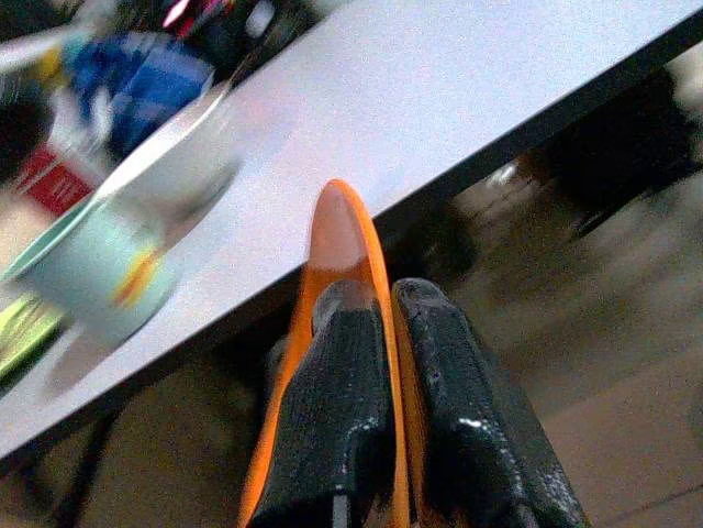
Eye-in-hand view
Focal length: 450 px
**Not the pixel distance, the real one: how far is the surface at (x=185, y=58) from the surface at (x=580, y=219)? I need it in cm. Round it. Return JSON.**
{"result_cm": 91}

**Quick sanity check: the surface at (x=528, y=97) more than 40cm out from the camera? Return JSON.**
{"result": false}

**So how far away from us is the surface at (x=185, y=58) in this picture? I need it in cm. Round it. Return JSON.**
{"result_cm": 89}

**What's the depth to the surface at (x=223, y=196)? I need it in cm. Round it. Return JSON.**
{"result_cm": 42}

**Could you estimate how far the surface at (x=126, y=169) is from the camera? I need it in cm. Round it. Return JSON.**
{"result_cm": 43}

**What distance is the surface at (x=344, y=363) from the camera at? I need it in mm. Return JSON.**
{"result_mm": 66}

